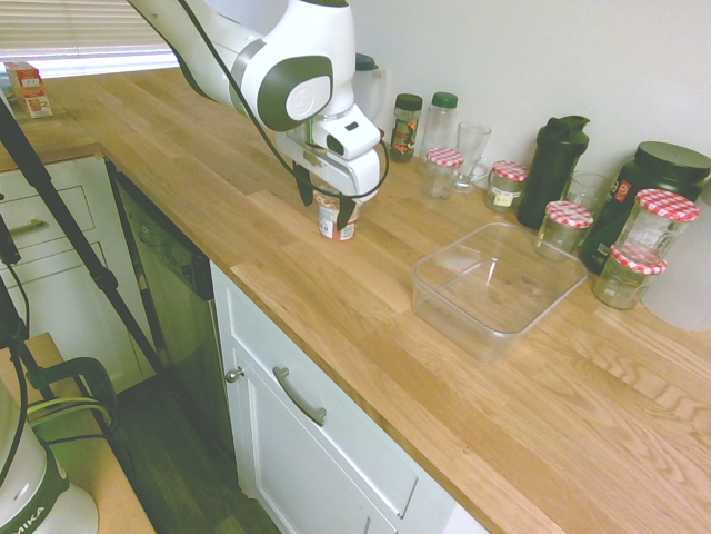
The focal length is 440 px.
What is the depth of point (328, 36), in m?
0.498
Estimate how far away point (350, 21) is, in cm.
51.3
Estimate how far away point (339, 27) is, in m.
0.501
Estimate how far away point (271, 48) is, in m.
0.472
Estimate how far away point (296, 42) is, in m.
0.478
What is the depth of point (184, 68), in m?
0.525
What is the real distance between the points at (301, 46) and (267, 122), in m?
0.091
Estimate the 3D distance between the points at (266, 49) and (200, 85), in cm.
10.9
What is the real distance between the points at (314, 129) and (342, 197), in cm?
12.7
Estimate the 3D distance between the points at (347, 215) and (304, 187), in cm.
9.4
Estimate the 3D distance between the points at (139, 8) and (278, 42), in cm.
13.9
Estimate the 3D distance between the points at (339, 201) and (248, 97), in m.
0.249
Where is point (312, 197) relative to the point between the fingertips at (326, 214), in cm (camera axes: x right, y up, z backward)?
-2.5, 3.1, -1.2
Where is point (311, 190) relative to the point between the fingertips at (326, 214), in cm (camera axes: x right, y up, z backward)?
-2.5, 4.1, 0.1
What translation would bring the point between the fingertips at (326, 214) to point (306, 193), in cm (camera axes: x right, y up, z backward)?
-3.4, 3.6, 0.9
